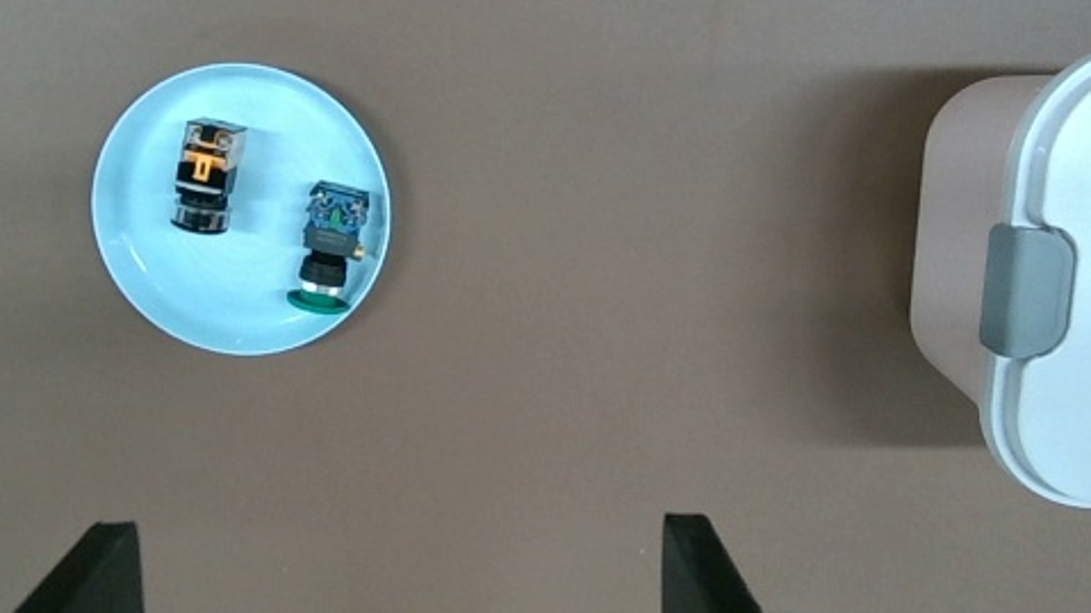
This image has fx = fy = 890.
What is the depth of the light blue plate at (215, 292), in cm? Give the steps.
Actual size ~ 18.8 cm
Edge pixels: (92, 209), (390, 209)
Size in the image = 390 - 92 = 298 px
Depth = focal length * actual size / size in the image = 890 * 18.8 / 298 = 56.1 cm
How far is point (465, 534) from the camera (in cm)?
61.2
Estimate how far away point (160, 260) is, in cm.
57.2
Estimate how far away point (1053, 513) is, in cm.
61.6
